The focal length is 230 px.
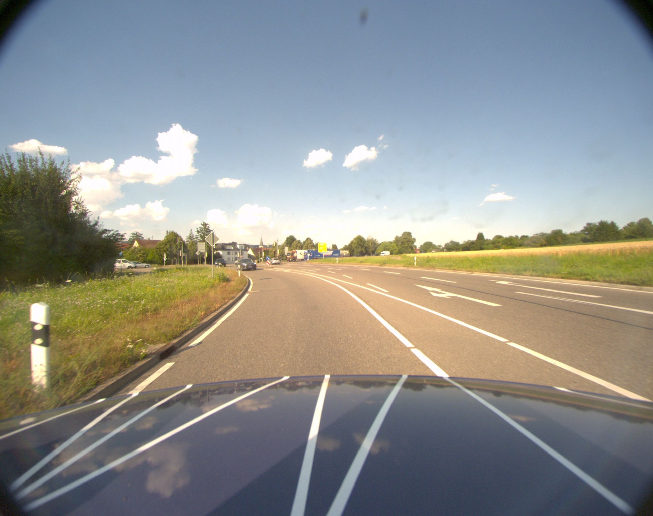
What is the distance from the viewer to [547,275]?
1048cm

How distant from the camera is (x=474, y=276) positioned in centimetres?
1424

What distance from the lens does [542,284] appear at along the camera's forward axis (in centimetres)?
993

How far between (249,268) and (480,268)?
982 inches

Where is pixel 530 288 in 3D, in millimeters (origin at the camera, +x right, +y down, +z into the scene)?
(8028, 1090, 9096)

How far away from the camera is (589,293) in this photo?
760 cm

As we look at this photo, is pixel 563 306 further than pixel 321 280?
No

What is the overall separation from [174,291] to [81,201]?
15.6 m

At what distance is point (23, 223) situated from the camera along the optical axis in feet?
40.4

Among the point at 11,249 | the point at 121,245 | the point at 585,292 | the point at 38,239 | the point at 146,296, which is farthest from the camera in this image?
the point at 121,245

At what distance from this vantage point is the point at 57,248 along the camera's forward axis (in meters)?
15.3

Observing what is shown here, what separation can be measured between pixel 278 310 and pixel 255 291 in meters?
5.31

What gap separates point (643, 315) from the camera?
5222 millimetres

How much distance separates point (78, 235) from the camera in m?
16.0

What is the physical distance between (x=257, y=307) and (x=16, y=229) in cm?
1491

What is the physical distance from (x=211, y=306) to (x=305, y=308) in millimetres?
2980

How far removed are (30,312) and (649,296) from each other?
53.8ft

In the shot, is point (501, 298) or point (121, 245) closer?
point (501, 298)

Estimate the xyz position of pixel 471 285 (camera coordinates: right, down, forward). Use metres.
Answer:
(6.68, 1.15, 10.64)

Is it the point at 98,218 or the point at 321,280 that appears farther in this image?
the point at 98,218

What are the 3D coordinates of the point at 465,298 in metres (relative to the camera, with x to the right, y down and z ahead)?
(4.77, 1.31, 7.91)

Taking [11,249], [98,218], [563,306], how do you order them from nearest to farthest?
[563,306]
[11,249]
[98,218]

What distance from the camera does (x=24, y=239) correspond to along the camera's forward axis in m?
10.9
